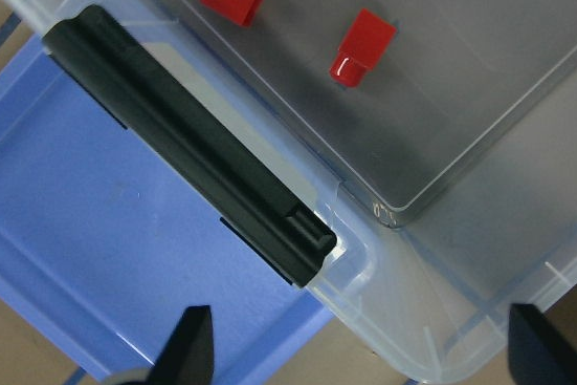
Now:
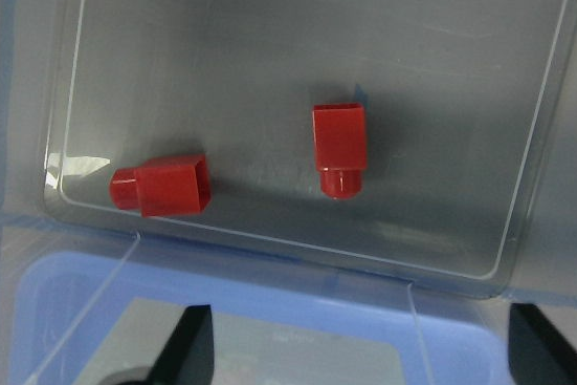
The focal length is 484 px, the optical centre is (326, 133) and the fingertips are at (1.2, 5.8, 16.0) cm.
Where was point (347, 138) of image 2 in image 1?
[372, 42]
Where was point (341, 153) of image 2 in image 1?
[362, 49]
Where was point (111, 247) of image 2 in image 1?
[157, 11]
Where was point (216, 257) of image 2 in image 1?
[222, 69]
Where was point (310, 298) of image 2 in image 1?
[275, 136]
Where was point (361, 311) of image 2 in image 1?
[301, 170]
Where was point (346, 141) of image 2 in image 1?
[370, 43]
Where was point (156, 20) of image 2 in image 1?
out of view
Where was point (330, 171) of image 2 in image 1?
[346, 56]
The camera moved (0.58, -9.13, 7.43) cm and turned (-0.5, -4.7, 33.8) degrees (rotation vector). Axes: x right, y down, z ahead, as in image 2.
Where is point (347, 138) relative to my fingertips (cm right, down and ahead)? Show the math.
Same point in image 1: (372, 42)
Lens distortion: small
Without the rotation = (372, 42) rotated by (0.5, 4.7, -33.8) degrees = (350, 16)
Parallax in y = 16 - 138 = -122 px
Pixels from centre = 16 - 133 = -117 px
Depth = (focal length * move down - pixels from centre * move ahead) / parallax = (484 * (-9.13) - (-117) * 7.43) / (-122) = (-4418.92 - (-869.31)) / (-122) = -3549.61 / (-122) = 29.1 cm
Right of the camera = (x - centre x) * depth / focal length = (347 - 326) * 29.1 / 484 = 1.3 cm
Down from the camera = (y - centre y) * depth / focal length = (138 - 133) * 29.1 / 484 = 0.3 cm
From the fingertips = (right, down, depth) - fingertips = (1.3, 0.3, 29.1) - (1.2, 5.8, 16.0) = (0.1, -5.5, 13.1) cm
Between the fingers? no
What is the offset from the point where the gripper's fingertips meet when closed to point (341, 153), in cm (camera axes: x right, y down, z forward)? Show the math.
Same point in image 1: (362, 49)
Lens distortion: small
Without the rotation = (362, 49) rotated by (0.5, 4.7, -33.8) degrees = (345, 27)
Parallax in y = 27 - 153 = -126 px
Pixels from centre = 27 - 133 = -106 px
Depth = (focal length * move down - pixels from centre * move ahead) / parallax = (484 * (-9.13) - (-106) * 7.43) / (-126) = (-4418.92 - (-787.58)) / (-126) = -3631.34 / (-126) = 28.8 cm
Right of the camera = (x - centre x) * depth / focal length = (341 - 326) * 28.8 / 484 = 0.9 cm
Down from the camera = (y - centre y) * depth / focal length = (153 - 133) * 28.8 / 484 = 1.2 cm
From the fingertips = (right, down, depth) - fingertips = (0.9, 1.2, 28.8) - (1.2, 5.8, 16.0) = (-0.3, -4.6, 12.8) cm
Between the fingers? no
